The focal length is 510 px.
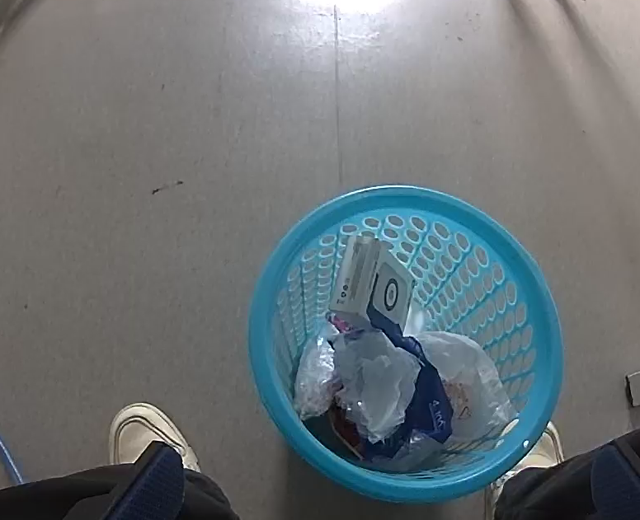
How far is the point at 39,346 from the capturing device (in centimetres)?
60.7

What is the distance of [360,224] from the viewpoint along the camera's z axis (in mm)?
472

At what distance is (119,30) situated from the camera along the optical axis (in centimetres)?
85.6

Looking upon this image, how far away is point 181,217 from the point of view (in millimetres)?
705

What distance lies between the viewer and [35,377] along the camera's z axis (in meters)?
0.59

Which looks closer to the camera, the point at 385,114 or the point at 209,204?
the point at 209,204

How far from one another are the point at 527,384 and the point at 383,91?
1.932ft

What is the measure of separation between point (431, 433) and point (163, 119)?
2.053ft

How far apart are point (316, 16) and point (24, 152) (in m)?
0.59

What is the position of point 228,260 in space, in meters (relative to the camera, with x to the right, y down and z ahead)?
(-0.125, -0.001, 0.685)

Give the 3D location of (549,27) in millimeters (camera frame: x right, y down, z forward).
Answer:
(505, -550, 993)

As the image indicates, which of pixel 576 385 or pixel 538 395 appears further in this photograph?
pixel 576 385

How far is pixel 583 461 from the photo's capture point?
1.325ft

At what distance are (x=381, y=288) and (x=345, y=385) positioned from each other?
0.10 m

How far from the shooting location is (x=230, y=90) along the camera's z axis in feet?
2.66

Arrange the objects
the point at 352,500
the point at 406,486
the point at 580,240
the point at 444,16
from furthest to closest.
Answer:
the point at 444,16, the point at 580,240, the point at 352,500, the point at 406,486

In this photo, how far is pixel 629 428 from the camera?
0.63 meters

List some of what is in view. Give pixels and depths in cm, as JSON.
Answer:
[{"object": "white printed cardboard box", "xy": [376, 283], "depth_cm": 47.5}, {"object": "dark blue wrapper", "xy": [431, 403], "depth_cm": 45.0}, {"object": "round sky-blue perforated plastic basket", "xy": [405, 341], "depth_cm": 48.4}]
